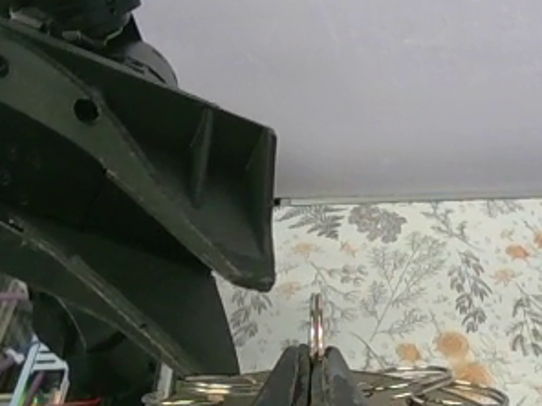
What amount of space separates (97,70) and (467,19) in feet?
1.803

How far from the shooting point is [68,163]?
251mm

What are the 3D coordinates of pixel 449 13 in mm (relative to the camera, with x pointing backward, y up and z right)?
(-706, 183, 174)

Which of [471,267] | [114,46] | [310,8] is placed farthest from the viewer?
[310,8]

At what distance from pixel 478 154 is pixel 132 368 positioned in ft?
1.501

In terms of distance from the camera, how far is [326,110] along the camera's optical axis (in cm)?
77.5

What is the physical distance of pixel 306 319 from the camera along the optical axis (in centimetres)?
63.0

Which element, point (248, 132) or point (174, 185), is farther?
point (248, 132)

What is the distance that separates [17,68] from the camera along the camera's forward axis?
9.00 inches

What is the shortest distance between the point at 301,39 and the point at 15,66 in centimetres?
52.8

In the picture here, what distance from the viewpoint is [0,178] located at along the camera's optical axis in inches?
9.91

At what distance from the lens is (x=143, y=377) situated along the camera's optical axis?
1.837ft

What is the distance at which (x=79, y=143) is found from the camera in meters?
0.227

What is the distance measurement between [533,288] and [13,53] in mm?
536

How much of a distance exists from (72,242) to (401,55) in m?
0.553

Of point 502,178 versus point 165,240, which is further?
point 502,178

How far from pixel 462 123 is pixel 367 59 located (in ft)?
0.425

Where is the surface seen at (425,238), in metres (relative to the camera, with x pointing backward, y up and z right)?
(-0.708, -0.036, 0.154)

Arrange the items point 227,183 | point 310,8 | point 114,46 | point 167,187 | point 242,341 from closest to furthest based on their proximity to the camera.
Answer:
point 167,187 < point 227,183 < point 114,46 < point 242,341 < point 310,8

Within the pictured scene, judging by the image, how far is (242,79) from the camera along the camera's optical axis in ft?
2.492

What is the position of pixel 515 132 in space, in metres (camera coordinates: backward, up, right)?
(-0.779, 0.077, 0.268)

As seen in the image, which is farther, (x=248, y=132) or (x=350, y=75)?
(x=350, y=75)

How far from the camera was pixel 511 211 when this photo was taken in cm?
73.3
